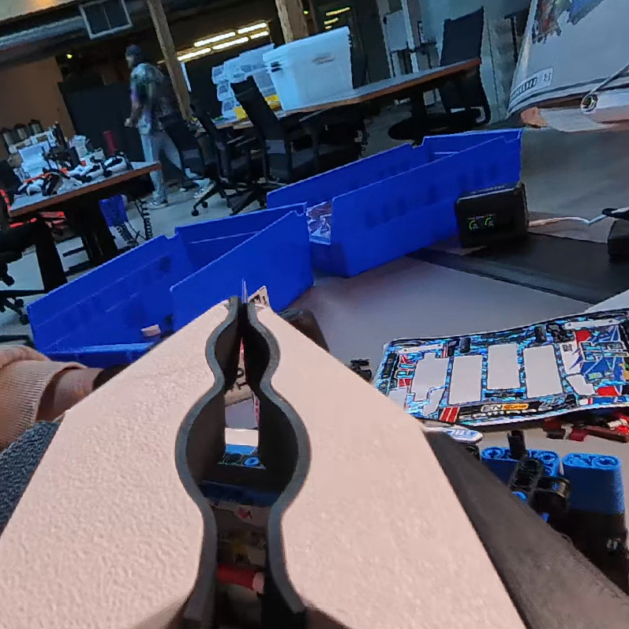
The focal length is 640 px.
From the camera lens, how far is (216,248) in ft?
2.840

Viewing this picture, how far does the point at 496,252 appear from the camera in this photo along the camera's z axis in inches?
29.73

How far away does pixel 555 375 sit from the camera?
0.455 m

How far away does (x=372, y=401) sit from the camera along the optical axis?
10.2cm

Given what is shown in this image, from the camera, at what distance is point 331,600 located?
2.69 inches

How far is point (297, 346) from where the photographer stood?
11.5 cm

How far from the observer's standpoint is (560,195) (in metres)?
3.382

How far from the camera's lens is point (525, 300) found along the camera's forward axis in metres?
0.605
